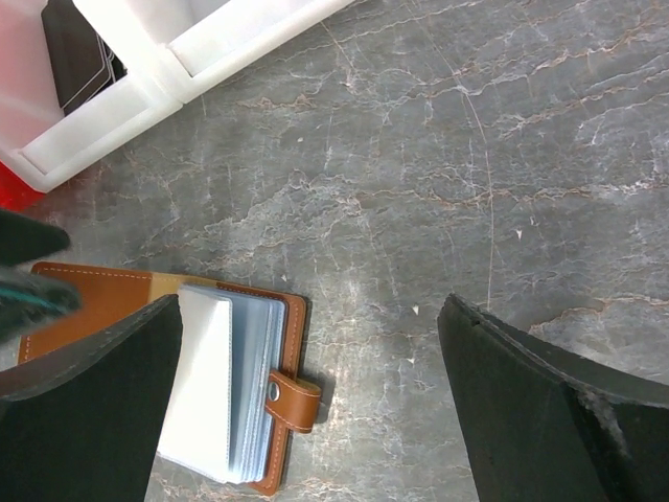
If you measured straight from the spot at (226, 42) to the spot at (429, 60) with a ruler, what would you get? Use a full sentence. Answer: The straight-line distance between the spot at (226, 42) and the spot at (429, 60) is 0.10 metres.
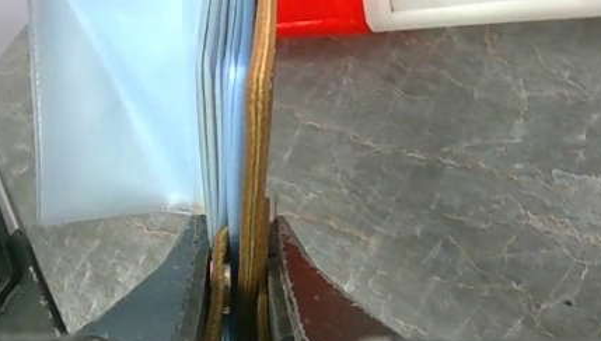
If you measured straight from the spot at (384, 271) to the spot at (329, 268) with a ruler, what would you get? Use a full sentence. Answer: The straight-line distance between the spot at (384, 271) and the spot at (329, 268) is 0.03 metres.
